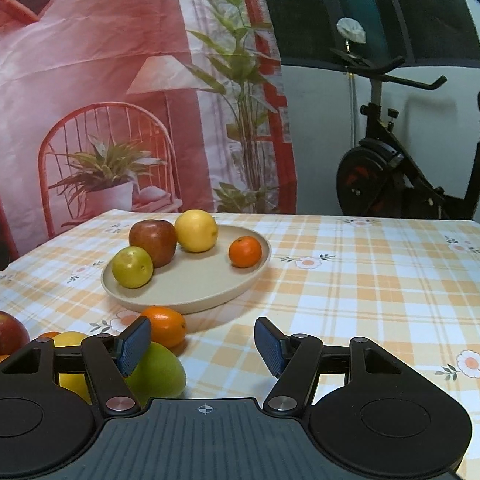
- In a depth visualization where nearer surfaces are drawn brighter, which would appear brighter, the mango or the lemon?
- the mango
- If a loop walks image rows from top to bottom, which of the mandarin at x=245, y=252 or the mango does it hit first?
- the mandarin
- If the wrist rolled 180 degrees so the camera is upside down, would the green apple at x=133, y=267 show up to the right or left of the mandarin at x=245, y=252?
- right
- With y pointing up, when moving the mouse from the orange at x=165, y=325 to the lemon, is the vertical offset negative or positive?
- positive
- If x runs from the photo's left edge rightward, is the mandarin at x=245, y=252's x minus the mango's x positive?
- yes
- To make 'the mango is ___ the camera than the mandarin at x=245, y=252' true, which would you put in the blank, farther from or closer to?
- closer to
